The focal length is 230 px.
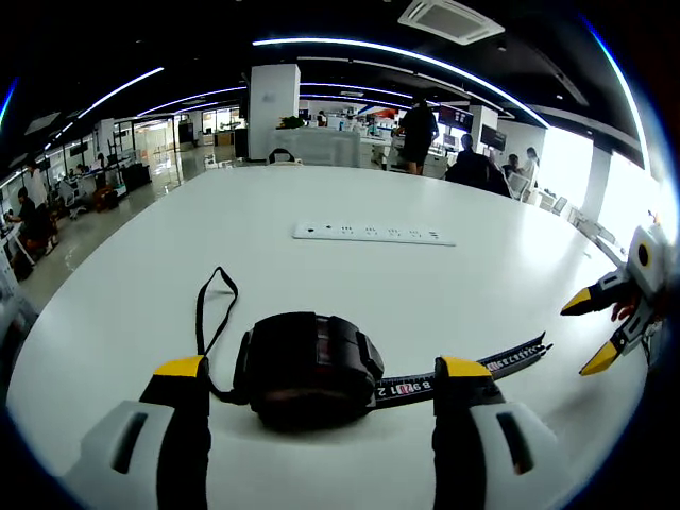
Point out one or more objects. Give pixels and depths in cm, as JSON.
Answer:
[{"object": "case", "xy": [307, 367], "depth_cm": 9.3}, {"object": "blade", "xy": [509, 356], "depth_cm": 16.3}]

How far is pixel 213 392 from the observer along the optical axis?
0.460 ft

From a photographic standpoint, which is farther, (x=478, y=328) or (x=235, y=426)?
(x=478, y=328)

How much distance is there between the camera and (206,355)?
169mm

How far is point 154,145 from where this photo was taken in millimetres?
3675

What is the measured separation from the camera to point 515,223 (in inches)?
21.97

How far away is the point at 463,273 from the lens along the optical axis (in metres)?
0.300

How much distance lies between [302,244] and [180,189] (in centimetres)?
55.1

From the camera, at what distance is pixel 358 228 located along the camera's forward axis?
0.392 metres

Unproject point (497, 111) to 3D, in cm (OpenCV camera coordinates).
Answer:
(464.9, -409.6, 391.0)

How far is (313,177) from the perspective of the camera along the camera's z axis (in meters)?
0.684

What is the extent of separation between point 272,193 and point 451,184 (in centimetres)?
77.8

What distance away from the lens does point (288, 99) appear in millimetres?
3878

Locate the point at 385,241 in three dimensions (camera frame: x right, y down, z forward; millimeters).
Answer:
(88, -26, 361)

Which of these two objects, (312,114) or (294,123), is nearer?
(294,123)

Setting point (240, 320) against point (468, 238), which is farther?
point (468, 238)

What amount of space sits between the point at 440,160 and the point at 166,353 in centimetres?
328.4

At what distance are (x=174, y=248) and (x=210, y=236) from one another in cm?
6.9
